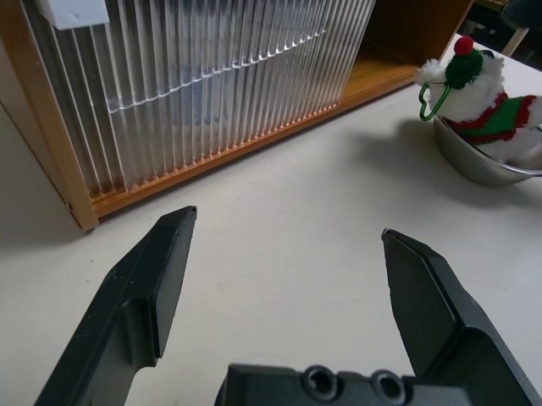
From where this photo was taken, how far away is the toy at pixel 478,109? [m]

0.284 metres

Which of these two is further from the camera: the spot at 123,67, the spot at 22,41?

the spot at 123,67

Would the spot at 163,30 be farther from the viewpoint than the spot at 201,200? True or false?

false

